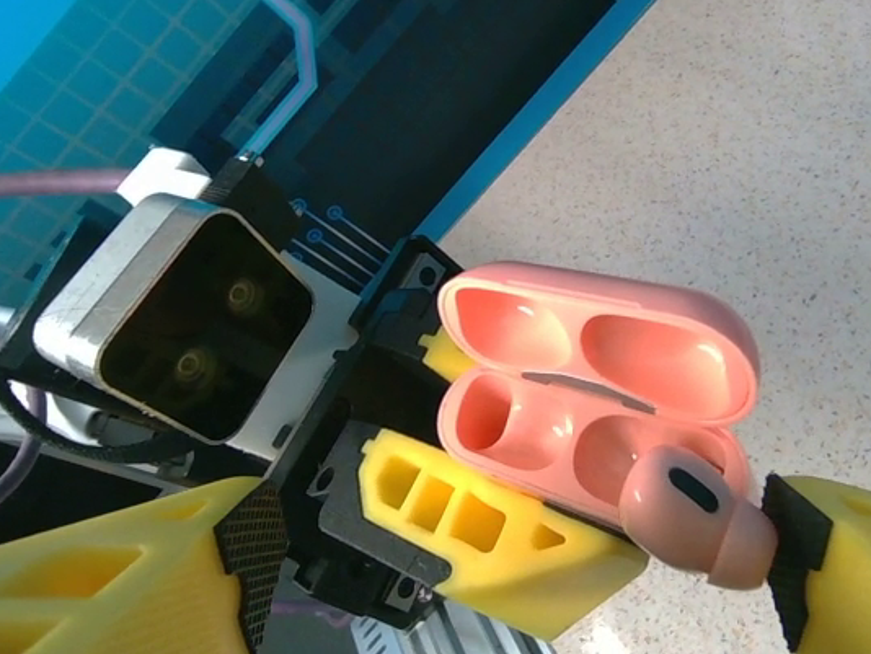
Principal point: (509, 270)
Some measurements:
Q1. Locate the earbud in 3D relative to the camera. Output x, y, z in centimetres, where the axes are x right, y down, z forward.
A1. (2.3, 3.3, 8.5)

